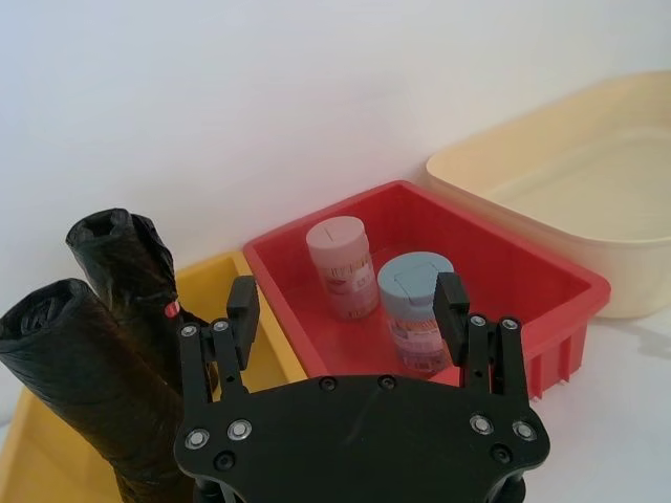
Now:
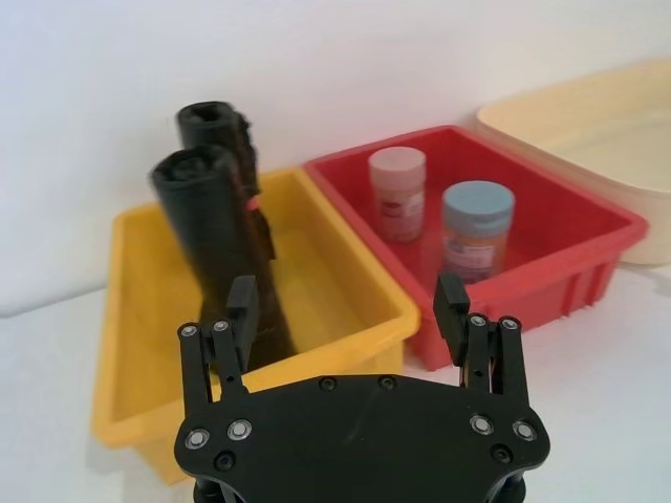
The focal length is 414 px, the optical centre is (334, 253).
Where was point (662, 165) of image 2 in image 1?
[633, 191]
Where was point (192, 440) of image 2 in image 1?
on the gripper
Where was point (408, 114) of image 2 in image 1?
[350, 177]
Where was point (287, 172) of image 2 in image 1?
[226, 257]
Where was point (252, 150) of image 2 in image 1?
[163, 252]
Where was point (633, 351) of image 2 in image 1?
[620, 436]
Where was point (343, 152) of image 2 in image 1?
[284, 227]
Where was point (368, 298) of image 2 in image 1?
hidden
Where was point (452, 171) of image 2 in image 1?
[408, 228]
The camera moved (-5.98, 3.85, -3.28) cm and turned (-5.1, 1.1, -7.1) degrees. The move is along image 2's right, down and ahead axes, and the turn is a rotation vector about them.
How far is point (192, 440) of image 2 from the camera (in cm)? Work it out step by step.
Match in image 1: it moves with the camera, so can't triangulate
Depth ≈ 10.5 cm
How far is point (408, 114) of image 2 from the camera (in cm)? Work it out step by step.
Match in image 1: (350, 177)
Lens distortion: small
With the camera's turn undone = (350, 177) rotated by (5.1, -1.1, 7.1) degrees = (354, 140)
Disparity in x = 354 - 408 = -54 px
Pixels from centre = 354 - 334 = 20 px
Depth = (focal length * move right - pixels from centre * move ahead) / disparity = (414 * (-5.98) - 20 * (-3.28)) / (-54) = (-2475.72 - (-65.6)) / (-54) = -2410.12 / (-54) = 44.6 cm
